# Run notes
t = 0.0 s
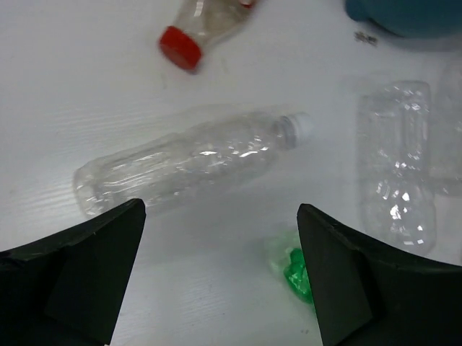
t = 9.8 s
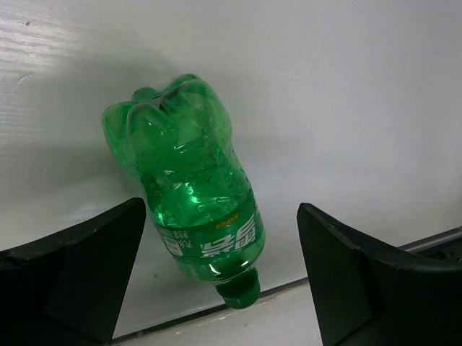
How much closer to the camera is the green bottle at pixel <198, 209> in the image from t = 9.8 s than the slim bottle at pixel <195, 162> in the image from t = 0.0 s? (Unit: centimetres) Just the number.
14
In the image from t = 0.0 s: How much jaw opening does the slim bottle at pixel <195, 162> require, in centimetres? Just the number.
6
